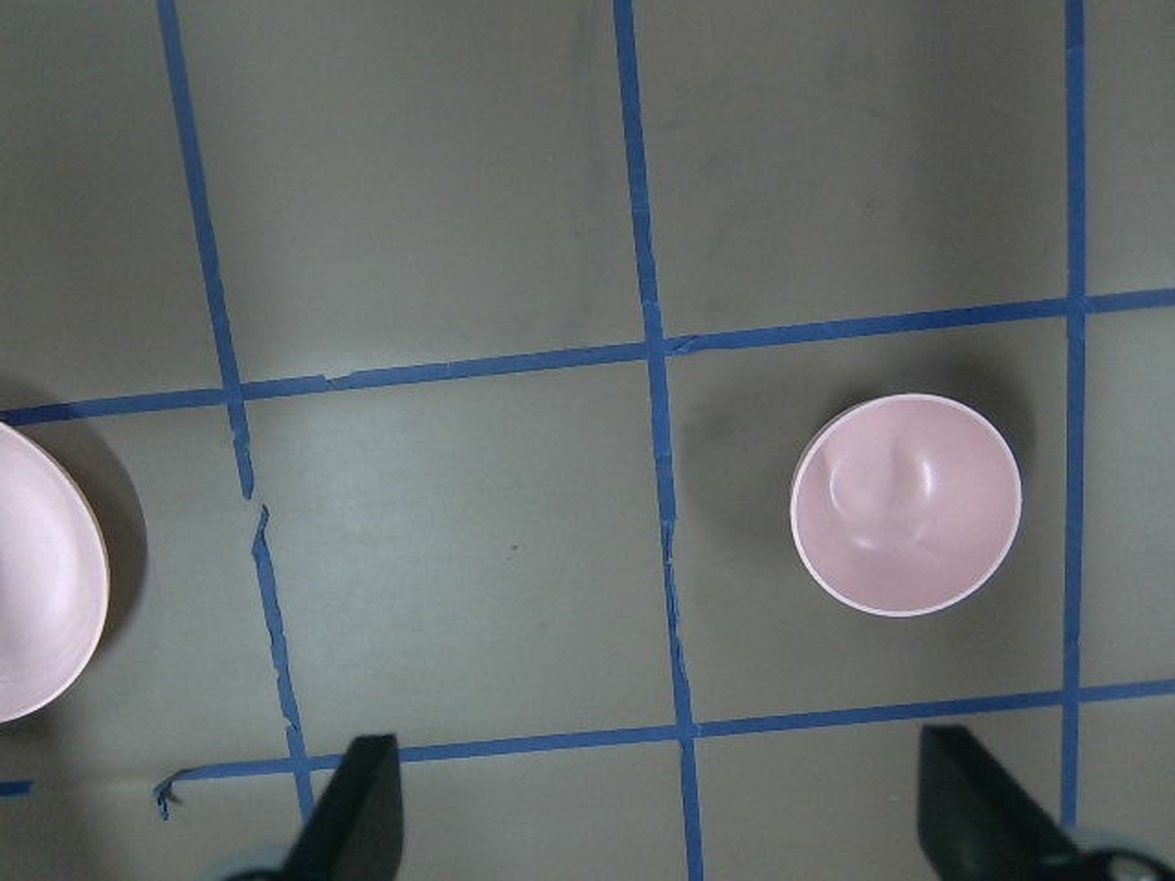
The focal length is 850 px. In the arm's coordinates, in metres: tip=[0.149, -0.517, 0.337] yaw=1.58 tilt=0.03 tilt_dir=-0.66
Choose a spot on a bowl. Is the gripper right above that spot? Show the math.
Bowl: at (907, 496)
Going straight down, the gripper lands at: (624, 462)
Error right in the image ~ 0.163 m
Error up in the image ~ -0.022 m
Image right, in the arm's axes = (cos(yaw), sin(yaw)) = (cos(1.58), sin(1.58)) = (-0.009, 1.000)
Image up, in the arm's axes = (-sin(yaw), cos(yaw)) = (-1.000, -0.009)
Move = error right * image right + error up * image up = 0.163 * (-0.009, 1.000) + (-0.022) * (-1.000, -0.009) = (0.021, 0.163) m
Target = tip + move = (0.149, -0.517) + (0.021, 0.163) = (0.170, -0.354) m
Distance to move = sqrt(0.021**2 + 0.163**2) = 0.164 m
Lined up (within 0.02 m)? 0.164 >= 0.02, so no
